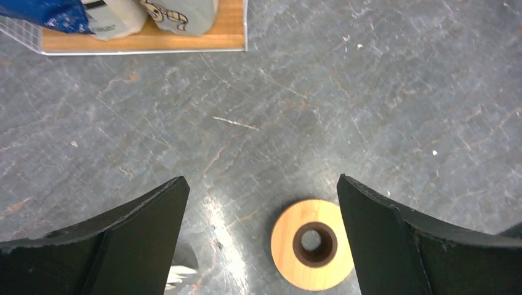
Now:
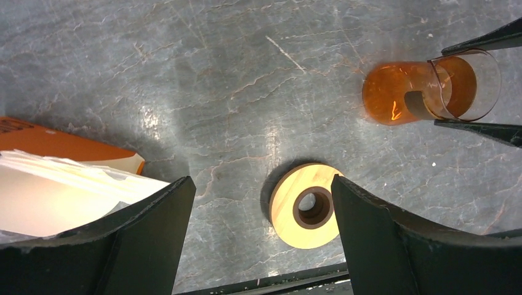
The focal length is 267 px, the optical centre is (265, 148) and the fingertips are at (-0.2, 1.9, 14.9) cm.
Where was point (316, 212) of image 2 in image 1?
[322, 248]
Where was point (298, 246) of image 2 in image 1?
[314, 288]
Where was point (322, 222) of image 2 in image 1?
[330, 256]
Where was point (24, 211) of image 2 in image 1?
out of view
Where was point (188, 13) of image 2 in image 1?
[149, 129]
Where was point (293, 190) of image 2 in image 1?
[287, 233]
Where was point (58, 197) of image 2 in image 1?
out of view
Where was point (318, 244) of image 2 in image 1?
[335, 283]
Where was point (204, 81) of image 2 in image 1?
[178, 172]
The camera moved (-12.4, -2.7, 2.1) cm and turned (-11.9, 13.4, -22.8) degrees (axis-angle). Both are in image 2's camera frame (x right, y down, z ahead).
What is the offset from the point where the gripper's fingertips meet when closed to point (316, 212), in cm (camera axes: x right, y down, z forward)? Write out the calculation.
In image 1: (322, 248)
Lens distortion: small
With the camera's turn undone = (322, 248) rotated by (11.9, -13.4, 22.8) degrees = (229, 190)
Shift in x = 229 − 316 = -87 px
Pixels from centre = 229 − 265 = -36 px
Depth = (focal length × move right − pixels from centre × move ahead) / shift = (267 × (-12.4) − (-36) × 2.1) / (-87) = (-3310.8 − (-75.6)) / (-87) = -3235.2 / (-87) = 37.2 cm
Right of the camera ≈ 7.1 cm
Down from the camera ≈ 9.1 cm
Offset = (right, down, depth) − fingertips = (7.1, 9.1, 37.2) − (-0.2, 1.9, 14.9) = (7.3, 7.2, 22.3) cm
Between the fingers? no
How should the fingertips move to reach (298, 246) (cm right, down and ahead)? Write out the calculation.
In image 1: (314, 288)
Lens distortion: small
With the camera's turn undone = (314, 288) rotated by (11.9, -13.4, 22.8) degrees = (208, 221)
Shift in x = 208 − 298 = -90 px
Pixels from centre = 208 − 265 = -57 px
Depth = (focal length × move right − pixels from centre × move ahead) / shift = (267 × (-12.4) − (-57) × 2.1) / (-90) = (-3310.8 − (-119.7)) / (-90) = -3191.1 / (-90) = 35.5 cm
Right of the camera ≈ 4.5 cm
Down from the camera ≈ 13.1 cm
Offset = (right, down, depth) − fingertips = (4.5, 13.1, 35.5) − (-0.2, 1.9, 14.9) = (4.7, 11.2, 20.6) cm
Between the fingers? no
